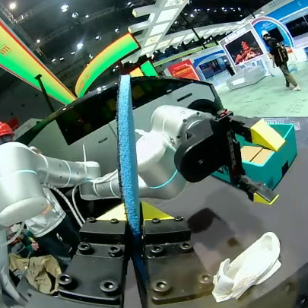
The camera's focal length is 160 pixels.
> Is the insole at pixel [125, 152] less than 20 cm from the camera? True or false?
true
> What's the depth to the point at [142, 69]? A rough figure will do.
639 cm from the camera.
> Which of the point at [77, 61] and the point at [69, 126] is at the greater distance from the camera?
I think the point at [77, 61].
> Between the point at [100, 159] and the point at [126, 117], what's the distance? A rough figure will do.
~256 cm
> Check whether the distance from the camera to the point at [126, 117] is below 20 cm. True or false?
true
